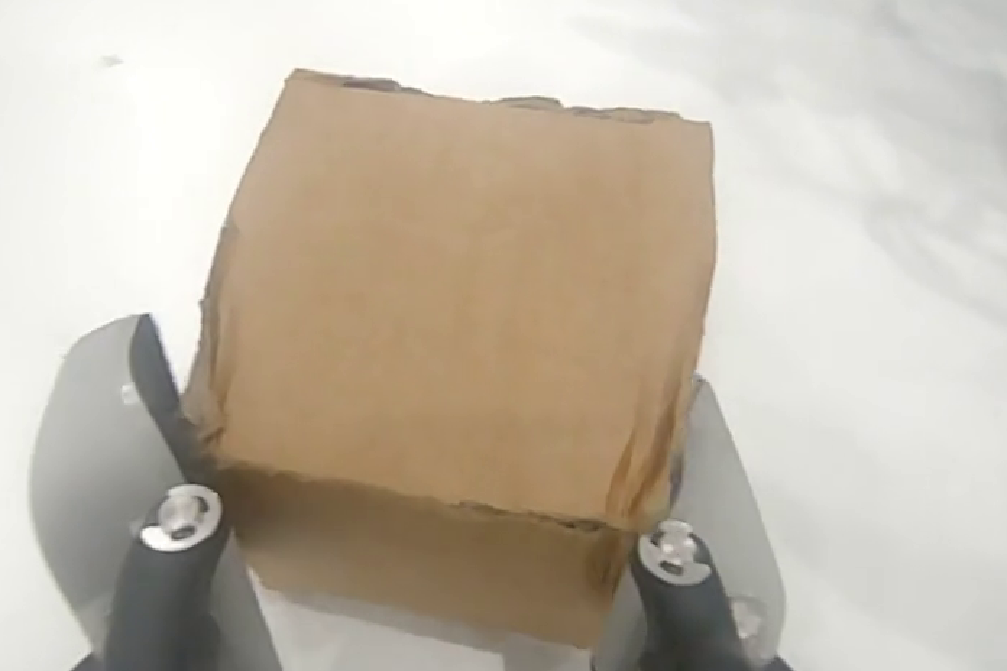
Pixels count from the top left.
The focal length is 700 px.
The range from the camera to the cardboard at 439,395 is 9.8 cm.
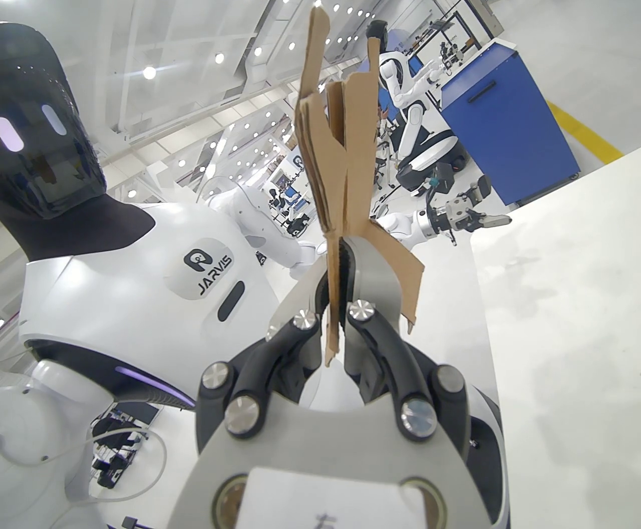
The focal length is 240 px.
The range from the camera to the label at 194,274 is 30.5 cm.
